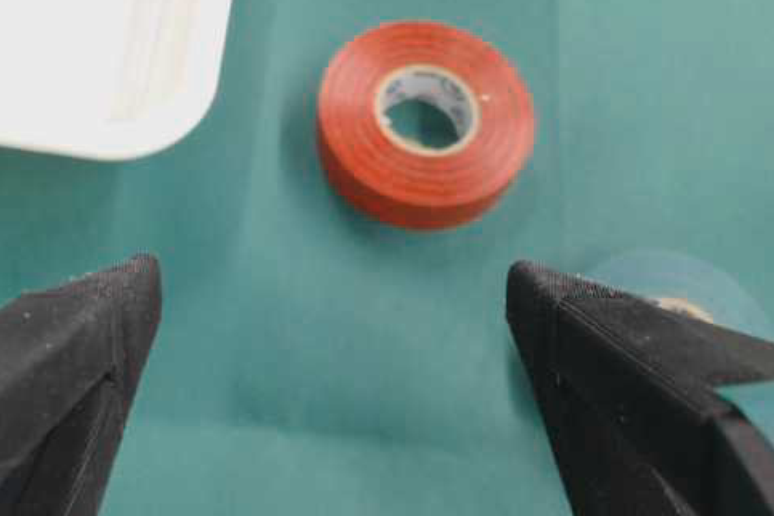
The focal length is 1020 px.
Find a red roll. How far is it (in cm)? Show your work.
Pixel: (409, 183)
Edges: (318, 124), (534, 124)
Size in pixels = 534 - 318 = 216 px
True size: about 7.3 cm
Distance = focal length * true size / size in pixels = 1020 * 7.3 / 216 = 34.5 cm
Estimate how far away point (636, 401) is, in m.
0.116
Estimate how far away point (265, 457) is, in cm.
29.8
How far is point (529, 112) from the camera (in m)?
0.342
